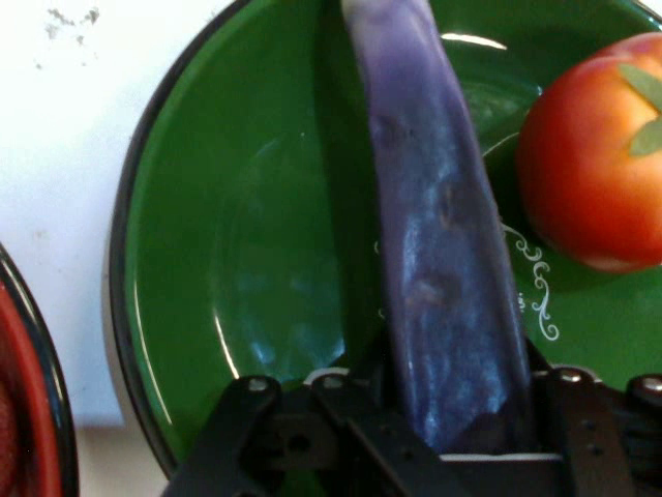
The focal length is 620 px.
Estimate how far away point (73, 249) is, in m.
0.199
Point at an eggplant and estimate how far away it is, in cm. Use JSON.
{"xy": [400, 64], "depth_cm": 17.8}
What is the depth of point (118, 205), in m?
0.181
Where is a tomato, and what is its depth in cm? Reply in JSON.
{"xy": [592, 194], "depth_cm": 17.8}
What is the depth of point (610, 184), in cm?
17.5
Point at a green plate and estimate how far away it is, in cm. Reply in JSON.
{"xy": [244, 259], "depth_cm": 20.5}
